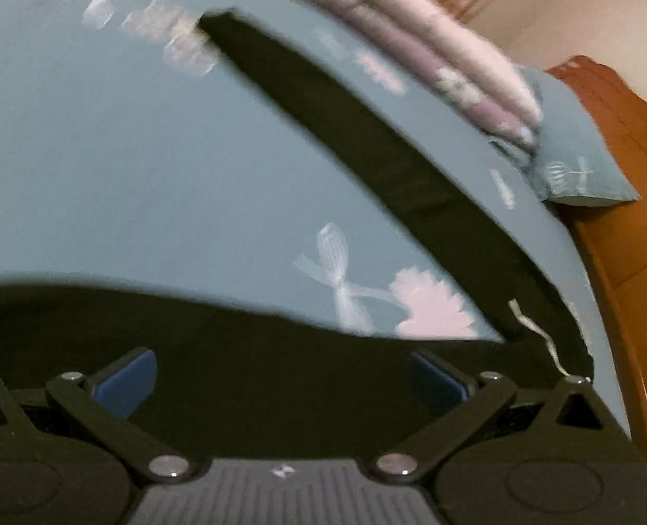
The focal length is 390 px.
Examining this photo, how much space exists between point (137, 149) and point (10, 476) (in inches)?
11.49

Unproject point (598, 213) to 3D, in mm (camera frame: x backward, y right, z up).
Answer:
(-1111, 984, 169)

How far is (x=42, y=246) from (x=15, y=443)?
0.628 feet

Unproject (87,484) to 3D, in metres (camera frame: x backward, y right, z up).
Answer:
(-0.048, -0.038, -0.038)

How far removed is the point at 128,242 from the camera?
239 mm

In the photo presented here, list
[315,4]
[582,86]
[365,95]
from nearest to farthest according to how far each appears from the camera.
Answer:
[365,95], [315,4], [582,86]

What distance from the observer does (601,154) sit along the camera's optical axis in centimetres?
104.8

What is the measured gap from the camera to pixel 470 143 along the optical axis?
923mm

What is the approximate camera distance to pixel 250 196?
1.098 ft

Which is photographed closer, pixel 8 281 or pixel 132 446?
pixel 132 446

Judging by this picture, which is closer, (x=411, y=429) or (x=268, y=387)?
(x=268, y=387)

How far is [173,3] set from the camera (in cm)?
45.5

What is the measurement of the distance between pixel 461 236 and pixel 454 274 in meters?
0.093

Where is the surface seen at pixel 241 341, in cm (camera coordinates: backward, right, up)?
(-25.0, -5.4, -5.3)

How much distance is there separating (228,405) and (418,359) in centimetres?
13.8

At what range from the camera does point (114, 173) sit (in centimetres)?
25.8

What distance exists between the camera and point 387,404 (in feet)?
0.981

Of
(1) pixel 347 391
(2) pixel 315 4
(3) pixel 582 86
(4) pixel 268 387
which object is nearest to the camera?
(4) pixel 268 387

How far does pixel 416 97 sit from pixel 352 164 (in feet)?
1.653

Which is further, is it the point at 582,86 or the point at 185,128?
the point at 582,86

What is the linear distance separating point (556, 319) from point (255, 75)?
0.643m

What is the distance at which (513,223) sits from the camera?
30.76 inches

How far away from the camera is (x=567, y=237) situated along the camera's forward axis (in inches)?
44.51
